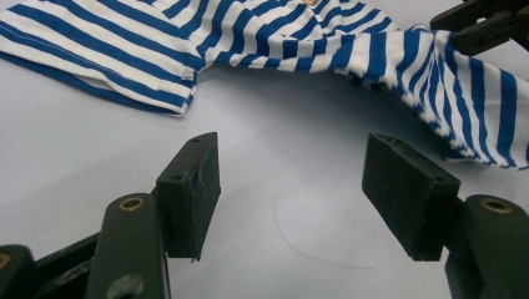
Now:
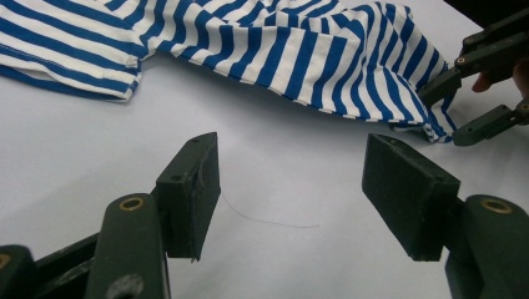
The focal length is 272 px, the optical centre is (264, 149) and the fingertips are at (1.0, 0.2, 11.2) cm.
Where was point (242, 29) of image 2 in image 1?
[307, 43]
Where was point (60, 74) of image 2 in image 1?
[118, 83]
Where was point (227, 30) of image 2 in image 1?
[292, 44]
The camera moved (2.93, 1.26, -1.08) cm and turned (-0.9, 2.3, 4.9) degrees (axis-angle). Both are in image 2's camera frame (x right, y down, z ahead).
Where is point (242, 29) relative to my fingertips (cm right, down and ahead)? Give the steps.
In image 1: (307, 43)
Lens distortion: small
Without the rotation = (307, 43) rotated by (0.9, -2.3, -4.9) degrees = (287, 36)
Parallax in x = 287 - 242 = 45 px
Pixels from centre = 287 - 264 = 23 px
Depth = (focal length · move right - pixels from centre · move ahead) / parallax = (272 · 2.93 - 23 · (-1.08)) / 45 = (796.96 - (-24.84)) / 45 = 821.8 / 45 = 18.3 cm
Right of the camera = (x - centre x) · depth / focal length = (242 - 264) · 18.3 / 272 = -1.5 cm
Down from the camera = (y - centre y) · depth / focal length = (29 - 149) · 18.3 / 272 = -8.1 cm
Offset = (right, down, depth) - fingertips = (-1.5, -8.1, 18.3) - (1.0, 0.2, 11.2) = (-2.5, -8.3, 7.1) cm
Between the fingers? no
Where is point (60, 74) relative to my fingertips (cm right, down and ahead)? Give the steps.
In image 1: (118, 83)
Lens distortion: small
Without the rotation = (118, 83) rotated by (0.9, -2.3, -4.9) degrees = (98, 90)
Parallax in x = 98 - 60 = 38 px
Pixels from centre = 98 - 264 = -166 px
Depth = (focal length · move right - pixels from centre · move ahead) / parallax = (272 · 2.93 - (-166) · (-1.08)) / 38 = (796.96 - 179.28) / 38 = 617.68 / 38 = 16.3 cm
Right of the camera ≈ -12.4 cm
Down from the camera ≈ -4.6 cm
Offset = (right, down, depth) - fingertips = (-12.4, -4.6, 16.3) - (1.0, 0.2, 11.2) = (-13.4, -4.8, 5.1) cm
Between the fingers? no
